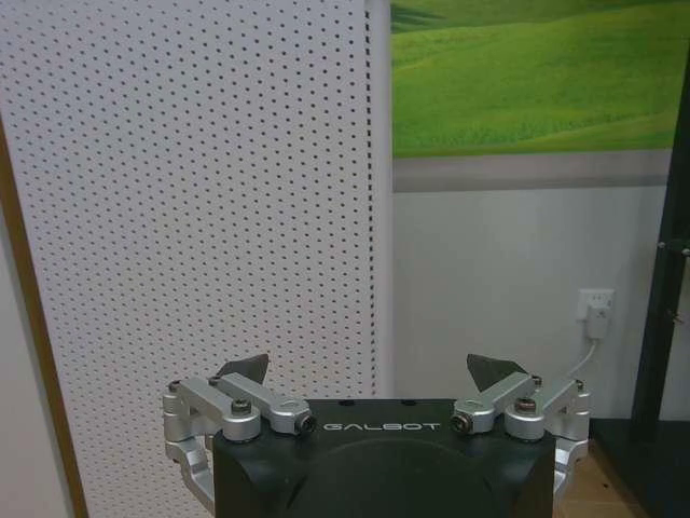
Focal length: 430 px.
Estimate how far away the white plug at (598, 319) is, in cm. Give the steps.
Physical size: about 9.2 cm
Opposite edges: (598, 303), (598, 339)
Apparent size = 339 - 303 = 36 px
Distance from the camera = focal length * physical size / apparent size = 430 * 9.2 / 36 = 109.9 cm
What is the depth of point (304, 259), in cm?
60.0
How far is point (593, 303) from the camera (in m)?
1.08
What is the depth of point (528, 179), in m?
1.03
